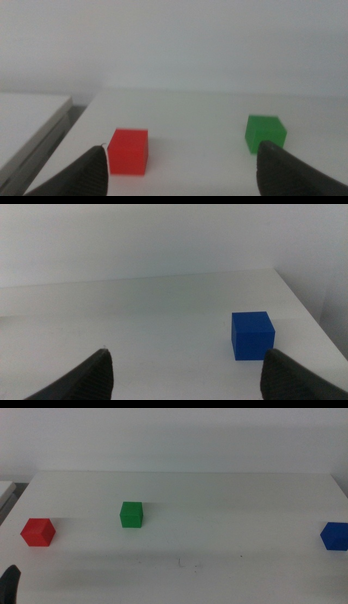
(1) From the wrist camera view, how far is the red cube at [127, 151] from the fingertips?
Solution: About 24 cm from the red cube at [127, 151].
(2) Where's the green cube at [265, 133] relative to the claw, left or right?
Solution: right
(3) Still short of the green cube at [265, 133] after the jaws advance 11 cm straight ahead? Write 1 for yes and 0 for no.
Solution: 1
